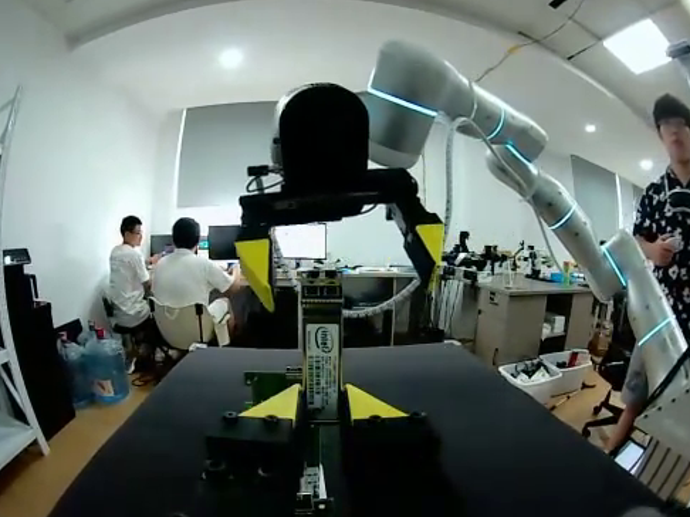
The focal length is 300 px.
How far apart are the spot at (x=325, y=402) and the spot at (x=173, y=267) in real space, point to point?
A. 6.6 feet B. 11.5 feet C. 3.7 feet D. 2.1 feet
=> A
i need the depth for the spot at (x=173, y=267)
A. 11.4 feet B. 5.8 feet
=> B
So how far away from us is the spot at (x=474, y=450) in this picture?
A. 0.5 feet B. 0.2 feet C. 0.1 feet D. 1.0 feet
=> D
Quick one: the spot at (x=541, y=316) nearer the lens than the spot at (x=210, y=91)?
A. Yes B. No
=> A
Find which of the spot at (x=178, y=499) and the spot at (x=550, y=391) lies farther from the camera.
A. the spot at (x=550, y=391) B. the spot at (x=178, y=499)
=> A
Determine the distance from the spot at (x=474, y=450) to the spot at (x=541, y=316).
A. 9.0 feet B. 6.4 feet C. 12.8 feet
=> B
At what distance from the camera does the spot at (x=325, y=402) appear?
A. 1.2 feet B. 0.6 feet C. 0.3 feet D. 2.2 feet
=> C
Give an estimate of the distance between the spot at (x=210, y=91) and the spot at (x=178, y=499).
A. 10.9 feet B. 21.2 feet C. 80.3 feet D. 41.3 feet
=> A
